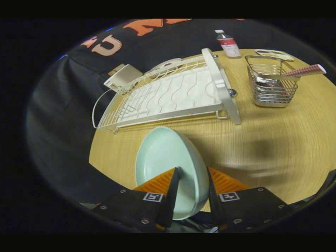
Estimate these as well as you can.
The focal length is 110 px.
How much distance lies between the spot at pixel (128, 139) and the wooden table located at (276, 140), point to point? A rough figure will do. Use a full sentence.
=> The segment joining the spot at pixel (128, 139) and the wooden table located at (276, 140) has a length of 39 centimetres.
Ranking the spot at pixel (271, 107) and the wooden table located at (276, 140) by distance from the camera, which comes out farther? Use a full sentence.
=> Checking the spot at pixel (271, 107) against the wooden table located at (276, 140), the farther from the camera turns out to be the spot at pixel (271, 107).
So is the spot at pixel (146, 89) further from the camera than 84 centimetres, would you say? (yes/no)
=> no
